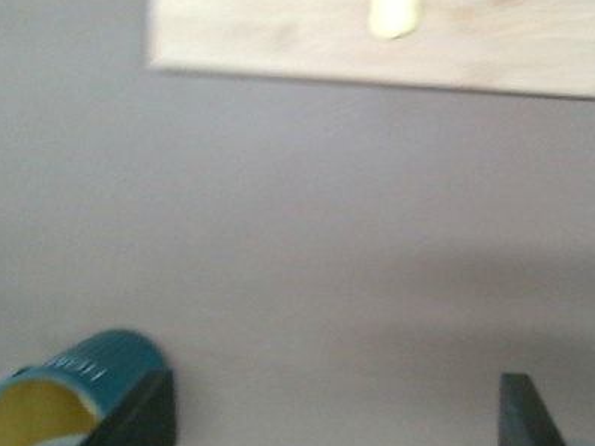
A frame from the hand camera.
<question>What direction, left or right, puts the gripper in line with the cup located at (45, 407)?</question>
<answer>Pretty sure it's left.</answer>
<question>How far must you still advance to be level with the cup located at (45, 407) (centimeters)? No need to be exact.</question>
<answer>22 cm or so.</answer>
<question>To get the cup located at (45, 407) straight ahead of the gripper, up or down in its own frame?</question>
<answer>You'd move down.</answer>
